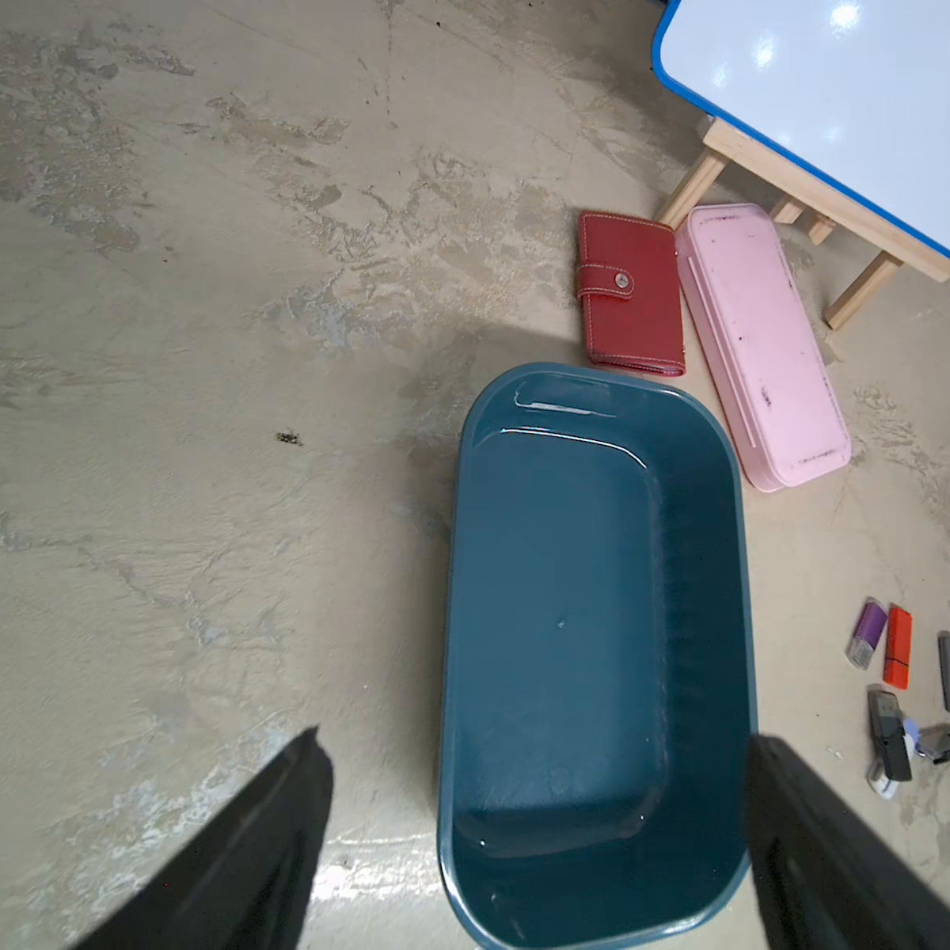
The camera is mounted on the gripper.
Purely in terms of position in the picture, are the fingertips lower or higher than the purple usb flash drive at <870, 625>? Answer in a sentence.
In the picture, the fingertips appear lower than the purple usb flash drive at <870, 625>.
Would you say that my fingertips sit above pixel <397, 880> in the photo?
Yes.
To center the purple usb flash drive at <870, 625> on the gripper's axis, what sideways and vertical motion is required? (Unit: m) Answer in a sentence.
The gripper should go 0.246 m right and 0.198 m down.
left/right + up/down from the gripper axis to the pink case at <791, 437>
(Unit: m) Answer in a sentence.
To line the gripper up with the pink case at <791, 437> in its own frame, it should move 0.171 m right and 0.066 m down.
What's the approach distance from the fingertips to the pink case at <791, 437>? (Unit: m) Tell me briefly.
0.280 m or so.
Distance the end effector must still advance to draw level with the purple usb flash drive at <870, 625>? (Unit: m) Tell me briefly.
About 0.247 m along the axis.
